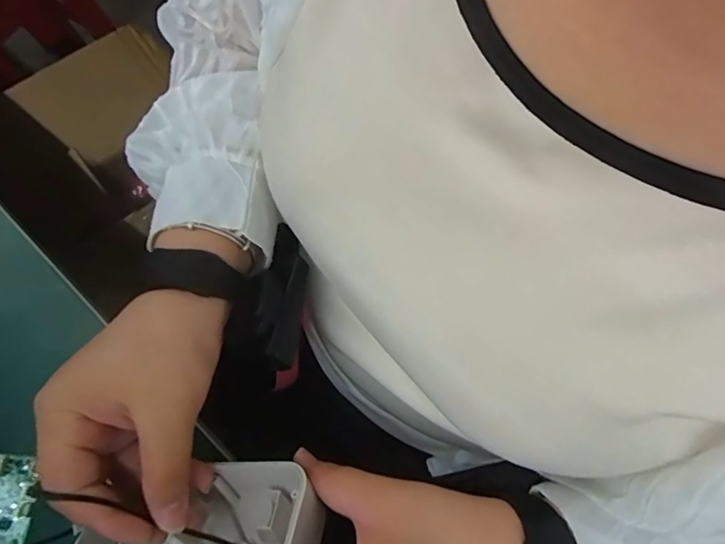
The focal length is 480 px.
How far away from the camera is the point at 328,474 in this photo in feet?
0.86

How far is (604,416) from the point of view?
194mm

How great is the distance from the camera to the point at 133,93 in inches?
34.92

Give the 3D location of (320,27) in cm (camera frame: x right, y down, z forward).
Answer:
(-1.8, -10.5, 20.6)

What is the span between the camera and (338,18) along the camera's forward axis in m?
0.20

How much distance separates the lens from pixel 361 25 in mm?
196

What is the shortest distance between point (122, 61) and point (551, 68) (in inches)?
36.20

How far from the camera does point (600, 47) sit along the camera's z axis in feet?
0.46

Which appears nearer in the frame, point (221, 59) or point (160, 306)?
point (160, 306)

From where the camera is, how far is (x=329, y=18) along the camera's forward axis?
0.20 meters

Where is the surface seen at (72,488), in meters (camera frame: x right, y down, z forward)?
(-0.131, 0.098, 0.215)

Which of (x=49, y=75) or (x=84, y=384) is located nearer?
(x=84, y=384)

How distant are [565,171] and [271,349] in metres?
0.19

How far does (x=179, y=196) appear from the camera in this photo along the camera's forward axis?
0.927 feet

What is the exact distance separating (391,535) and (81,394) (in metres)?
0.16

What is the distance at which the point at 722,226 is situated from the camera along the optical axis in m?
0.14

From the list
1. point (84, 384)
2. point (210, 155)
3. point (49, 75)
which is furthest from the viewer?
point (49, 75)

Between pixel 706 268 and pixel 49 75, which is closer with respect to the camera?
pixel 706 268

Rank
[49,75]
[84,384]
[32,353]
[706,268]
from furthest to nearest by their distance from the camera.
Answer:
1. [49,75]
2. [32,353]
3. [84,384]
4. [706,268]

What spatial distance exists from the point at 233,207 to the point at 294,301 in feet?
0.23

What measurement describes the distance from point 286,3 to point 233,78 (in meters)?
0.10

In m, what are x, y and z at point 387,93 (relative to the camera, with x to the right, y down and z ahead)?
(0.011, -0.075, 0.201)

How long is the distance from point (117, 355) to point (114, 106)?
0.80 metres
